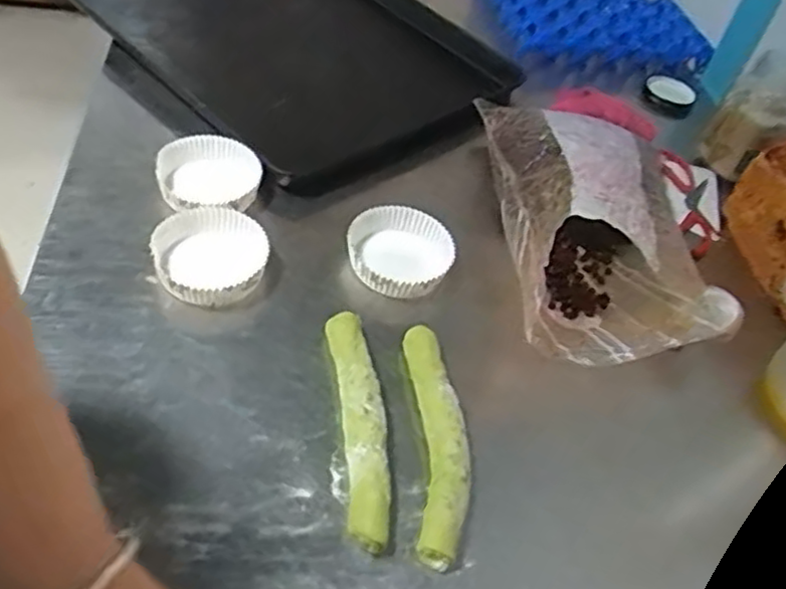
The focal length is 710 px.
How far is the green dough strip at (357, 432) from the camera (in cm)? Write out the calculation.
Endpoints: (348, 310), (375, 553)
True size ~ 18.6 cm
Apparent size = sqrt((375 - 348)**2 + (553 - 310)**2) = 244 px
Distance from the camera = focal length * true size / apparent size = 710 * 18.6 / 244 = 54.1 cm
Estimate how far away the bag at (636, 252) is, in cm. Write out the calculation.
Endpoints: (574, 113), (628, 362)
True size ~ 25.0 cm
Apparent size = sqrt((628 - 574)**2 + (362 - 113)**2) = 255 px
Distance from the camera = focal length * true size / apparent size = 710 * 25.0 / 255 = 69.6 cm
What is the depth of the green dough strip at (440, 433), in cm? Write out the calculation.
Endpoints: (429, 327), (446, 571)
True size ~ 18.5 cm
Apparent size = sqrt((446 - 429)**2 + (571 - 327)**2) = 245 px
Distance from the camera = focal length * true size / apparent size = 710 * 18.5 / 245 = 53.6 cm
